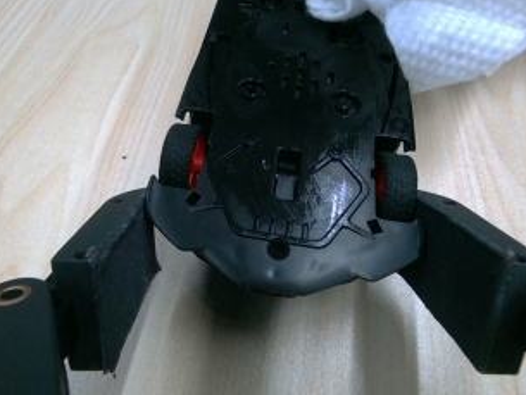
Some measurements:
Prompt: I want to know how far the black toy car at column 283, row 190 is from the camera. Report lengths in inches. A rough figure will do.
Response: The black toy car at column 283, row 190 has a depth from the camera of 3in.

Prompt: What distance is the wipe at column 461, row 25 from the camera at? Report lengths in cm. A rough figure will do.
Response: From the lens, the wipe at column 461, row 25 is about 12cm away.

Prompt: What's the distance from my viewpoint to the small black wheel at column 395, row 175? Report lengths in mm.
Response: The small black wheel at column 395, row 175 sits 82mm from the camera.

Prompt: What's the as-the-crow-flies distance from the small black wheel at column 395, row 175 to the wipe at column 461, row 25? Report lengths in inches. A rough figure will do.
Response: The direct distance between the small black wheel at column 395, row 175 and the wipe at column 461, row 25 works out to 3in.

